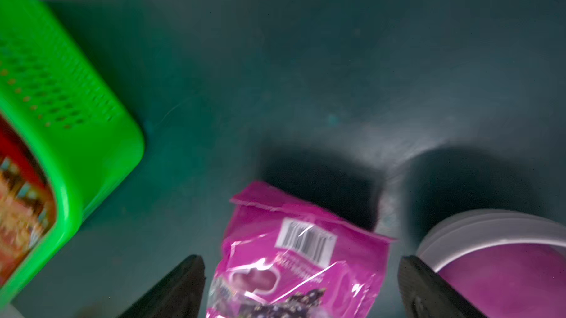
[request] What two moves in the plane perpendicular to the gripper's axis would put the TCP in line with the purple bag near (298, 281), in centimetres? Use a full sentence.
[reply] To line the gripper up with the purple bag near (298, 281) in its own frame, it should move 0.2 centimetres to the right and 6.2 centimetres down.
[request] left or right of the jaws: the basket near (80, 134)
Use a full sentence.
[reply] With the gripper as reference, the basket near (80, 134) sits to the left.
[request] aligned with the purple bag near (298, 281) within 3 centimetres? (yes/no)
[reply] no
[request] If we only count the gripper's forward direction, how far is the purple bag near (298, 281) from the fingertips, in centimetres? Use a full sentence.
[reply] Along the gripper's pointing direction, the purple bag near (298, 281) lies ahead of the fingertips by 3.6 centimetres.
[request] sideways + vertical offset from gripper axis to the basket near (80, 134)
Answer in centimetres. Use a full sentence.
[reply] To center the basket near (80, 134) on the tool axis, the gripper moves 17.6 centimetres to the left and 2.3 centimetres up.
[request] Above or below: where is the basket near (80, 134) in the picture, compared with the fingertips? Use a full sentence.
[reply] In the picture, the basket near (80, 134) is above the fingertips.
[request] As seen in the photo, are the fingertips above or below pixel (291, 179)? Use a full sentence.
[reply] In the photo, the fingertips are below pixel (291, 179).
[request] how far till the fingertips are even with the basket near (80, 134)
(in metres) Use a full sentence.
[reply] The approach-axis offset between the TCP and the basket near (80, 134) is 0.094 metres.
